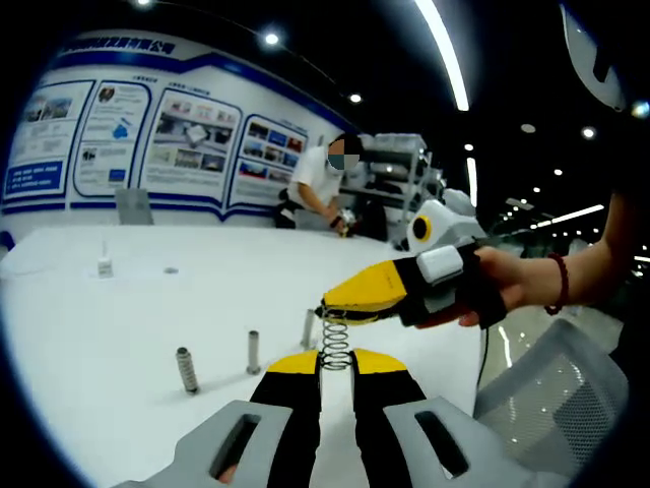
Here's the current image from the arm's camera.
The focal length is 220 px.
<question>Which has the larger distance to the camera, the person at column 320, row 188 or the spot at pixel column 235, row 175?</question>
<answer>the spot at pixel column 235, row 175</answer>
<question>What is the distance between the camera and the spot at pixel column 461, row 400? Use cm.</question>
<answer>~19.7 cm</answer>
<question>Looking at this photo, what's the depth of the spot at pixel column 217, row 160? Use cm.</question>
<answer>~187.9 cm</answer>
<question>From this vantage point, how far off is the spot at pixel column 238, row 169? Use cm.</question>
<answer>~210.4 cm</answer>
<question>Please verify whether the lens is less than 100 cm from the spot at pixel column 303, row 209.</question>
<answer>no</answer>
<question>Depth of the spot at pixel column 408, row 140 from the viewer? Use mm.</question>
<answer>~2191 mm</answer>
